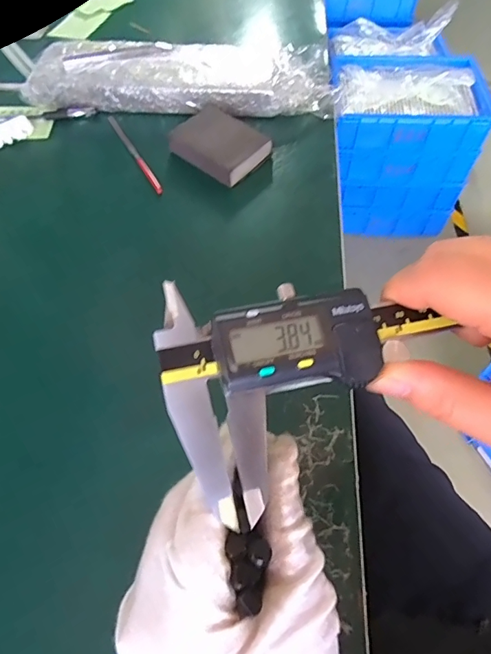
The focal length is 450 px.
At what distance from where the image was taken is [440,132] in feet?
3.643

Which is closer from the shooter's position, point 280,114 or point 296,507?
point 296,507

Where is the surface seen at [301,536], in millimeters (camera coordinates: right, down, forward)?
(20, 75, 162)

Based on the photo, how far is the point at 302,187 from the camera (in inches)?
19.20

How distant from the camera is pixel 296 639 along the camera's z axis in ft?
0.481

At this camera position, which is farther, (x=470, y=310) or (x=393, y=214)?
(x=393, y=214)

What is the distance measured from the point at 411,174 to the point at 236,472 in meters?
1.237

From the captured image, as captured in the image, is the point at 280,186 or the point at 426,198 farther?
the point at 426,198

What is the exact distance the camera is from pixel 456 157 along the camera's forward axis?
1.156m

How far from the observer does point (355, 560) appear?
298mm

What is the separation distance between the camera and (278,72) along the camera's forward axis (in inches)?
20.50

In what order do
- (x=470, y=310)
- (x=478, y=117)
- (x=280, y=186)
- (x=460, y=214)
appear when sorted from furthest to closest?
(x=460, y=214) > (x=478, y=117) > (x=280, y=186) > (x=470, y=310)

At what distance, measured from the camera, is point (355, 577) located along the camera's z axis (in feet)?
0.963

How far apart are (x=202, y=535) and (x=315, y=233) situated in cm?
36.8

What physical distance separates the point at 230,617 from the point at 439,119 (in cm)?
118.3

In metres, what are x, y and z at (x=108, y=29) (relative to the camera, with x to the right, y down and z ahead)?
(-0.207, -0.449, 0.682)

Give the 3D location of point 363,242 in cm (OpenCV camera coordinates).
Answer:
(30.0, -21.4, 114.8)

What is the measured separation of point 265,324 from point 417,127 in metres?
1.137

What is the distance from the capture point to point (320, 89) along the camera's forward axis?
56.5 cm

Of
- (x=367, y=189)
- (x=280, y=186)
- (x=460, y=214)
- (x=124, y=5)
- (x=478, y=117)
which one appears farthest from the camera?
(x=460, y=214)

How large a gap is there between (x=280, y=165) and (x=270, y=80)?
0.348 feet

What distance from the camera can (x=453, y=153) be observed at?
1152 mm
